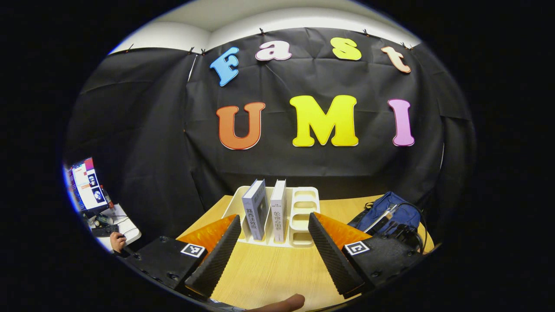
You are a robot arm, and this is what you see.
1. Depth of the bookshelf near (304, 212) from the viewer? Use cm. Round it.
Approximately 42 cm.
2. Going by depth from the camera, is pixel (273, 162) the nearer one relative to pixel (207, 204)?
yes
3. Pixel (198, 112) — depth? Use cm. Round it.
71 cm, roughly.
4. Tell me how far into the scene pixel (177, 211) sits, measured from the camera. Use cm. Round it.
About 68 cm.
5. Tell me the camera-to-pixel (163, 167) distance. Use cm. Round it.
62 cm, roughly.
